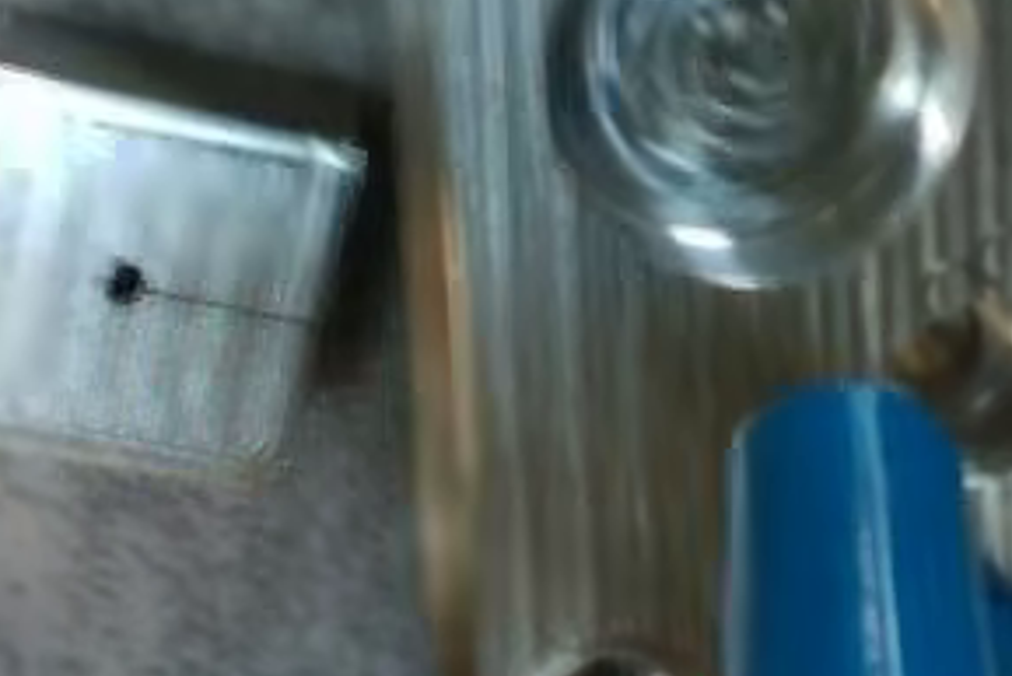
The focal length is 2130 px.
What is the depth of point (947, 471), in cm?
13.6
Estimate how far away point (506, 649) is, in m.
0.204
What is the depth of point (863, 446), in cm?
13.3
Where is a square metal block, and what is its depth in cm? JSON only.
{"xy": [120, 257], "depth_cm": 21.7}
